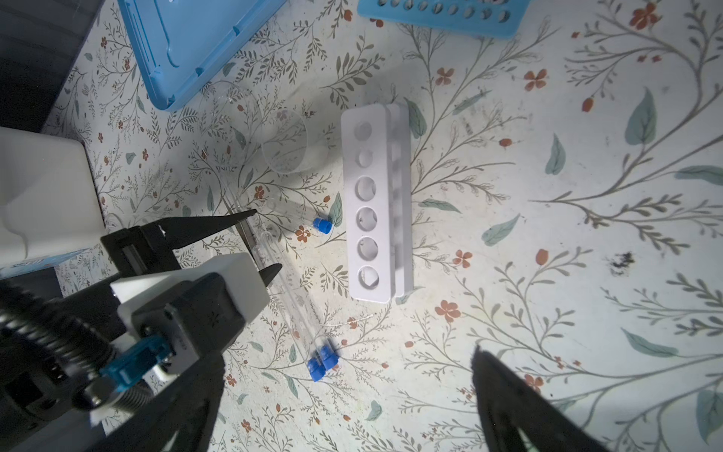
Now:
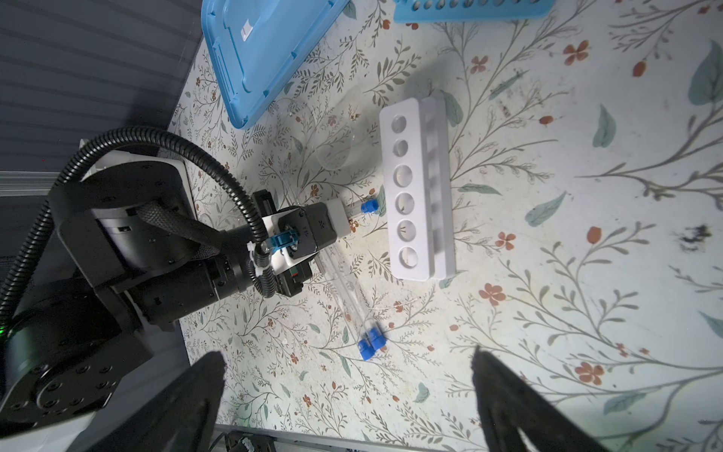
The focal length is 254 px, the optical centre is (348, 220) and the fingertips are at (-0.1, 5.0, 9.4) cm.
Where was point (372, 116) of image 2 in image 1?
[329, 116]
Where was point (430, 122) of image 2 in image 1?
[394, 131]
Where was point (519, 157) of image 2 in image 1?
[479, 176]
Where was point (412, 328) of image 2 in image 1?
[366, 345]
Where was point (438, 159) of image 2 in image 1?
[400, 171]
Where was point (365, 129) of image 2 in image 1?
[320, 129]
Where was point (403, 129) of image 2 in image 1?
[367, 137]
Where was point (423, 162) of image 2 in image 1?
[388, 176]
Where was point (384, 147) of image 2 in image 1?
[345, 155]
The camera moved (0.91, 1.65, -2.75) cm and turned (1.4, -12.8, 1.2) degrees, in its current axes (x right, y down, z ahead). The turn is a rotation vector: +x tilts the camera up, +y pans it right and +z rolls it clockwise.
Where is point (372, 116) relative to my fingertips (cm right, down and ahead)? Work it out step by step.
Match in image 1: (329, 116)
Lens distortion: small
Without the rotation = (329, 116) rotated by (-1.4, 12.8, -1.2) degrees = (384, 122)
Shift in x = 384 - 372 = 12 px
Pixels from centre = 384 - 348 = 36 px
Depth = (focal length × move right - pixels from centre × move ahead) / shift = (254 × 0.91 - 36 × (-2.75)) / 12 = (231.14 - (-99)) / 12 = 330.14 / 12 = 27.5 cm
Right of the camera ≈ 2.6 cm
Down from the camera ≈ -10.5 cm
From the fingertips = (right, down, depth) - fingertips = (2.6, -10.5, 27.5) - (-0.1, 5.0, 9.4) = (2.7, -15.5, 18.1) cm
Between the fingers? no
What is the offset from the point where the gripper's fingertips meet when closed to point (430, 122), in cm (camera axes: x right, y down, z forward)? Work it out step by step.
Match in image 1: (394, 131)
Lens distortion: small
Without the rotation = (394, 131) rotated by (-1.4, 12.8, -1.2) degrees = (453, 131)
Shift in x = 453 - 430 = 23 px
Pixels from centre = 453 - 348 = 105 px
Depth = (focal length × move right - pixels from centre × move ahead) / shift = (254 × 0.91 - 105 × (-2.75)) / 23 = (231.14 - (-288.75)) / 23 = 519.89 / 23 = 22.6 cm
Right of the camera ≈ 7.3 cm
Down from the camera ≈ -8.2 cm
From the fingertips = (right, down, depth) - fingertips = (7.3, -8.2, 22.6) - (-0.1, 5.0, 9.4) = (7.4, -13.2, 13.2) cm
Between the fingers? no
